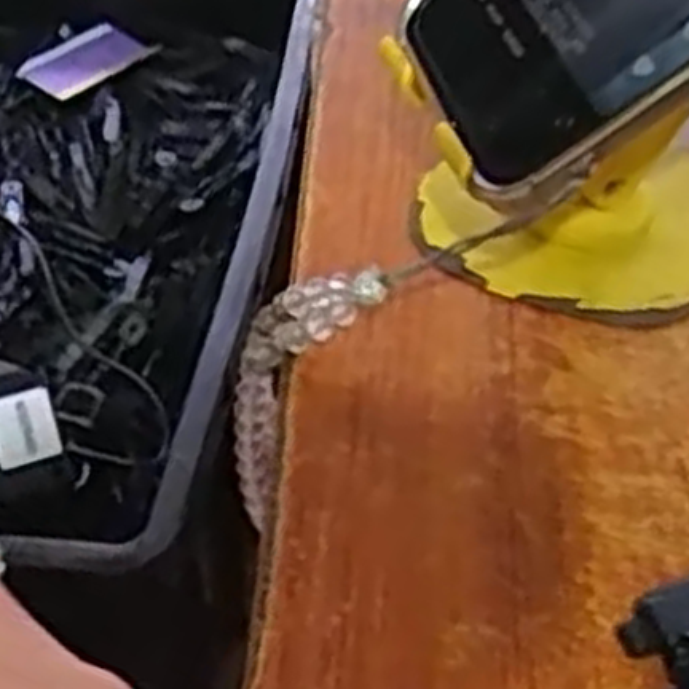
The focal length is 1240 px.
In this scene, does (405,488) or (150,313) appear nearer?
(405,488)

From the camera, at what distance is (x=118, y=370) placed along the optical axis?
0.771 m

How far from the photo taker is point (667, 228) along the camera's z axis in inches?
13.85

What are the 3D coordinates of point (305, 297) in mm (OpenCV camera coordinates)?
(-10, -12, 323)

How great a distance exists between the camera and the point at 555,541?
0.278 meters

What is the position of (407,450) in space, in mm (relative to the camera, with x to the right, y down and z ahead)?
(15, 25, 296)

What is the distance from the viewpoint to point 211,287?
32.33 inches

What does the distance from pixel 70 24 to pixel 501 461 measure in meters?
0.860

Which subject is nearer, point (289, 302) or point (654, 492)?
point (654, 492)

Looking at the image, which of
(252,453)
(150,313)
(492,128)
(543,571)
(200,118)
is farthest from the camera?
(200,118)

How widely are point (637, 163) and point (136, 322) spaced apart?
500 mm

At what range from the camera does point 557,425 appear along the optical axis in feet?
0.993

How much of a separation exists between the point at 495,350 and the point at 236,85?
747mm

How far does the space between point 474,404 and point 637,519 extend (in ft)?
0.161

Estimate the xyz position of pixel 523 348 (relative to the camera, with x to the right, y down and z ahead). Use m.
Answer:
(0.046, 0.001, 0.321)

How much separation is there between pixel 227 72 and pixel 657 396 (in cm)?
78.7

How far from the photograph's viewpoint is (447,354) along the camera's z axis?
1.048 ft

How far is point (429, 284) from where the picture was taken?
13.32 inches

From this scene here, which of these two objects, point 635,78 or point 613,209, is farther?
point 613,209

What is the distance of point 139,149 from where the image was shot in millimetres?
940

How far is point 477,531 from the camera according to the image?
279mm

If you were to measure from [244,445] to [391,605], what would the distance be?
0.088 metres

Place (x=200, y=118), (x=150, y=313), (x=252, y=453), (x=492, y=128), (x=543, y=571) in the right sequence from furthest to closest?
(x=200, y=118)
(x=150, y=313)
(x=252, y=453)
(x=492, y=128)
(x=543, y=571)
